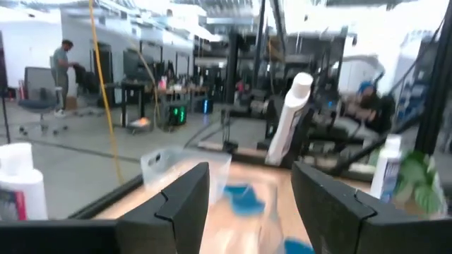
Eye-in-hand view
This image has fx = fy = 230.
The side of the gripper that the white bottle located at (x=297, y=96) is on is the right.
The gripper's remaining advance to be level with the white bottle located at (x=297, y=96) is 26 cm.
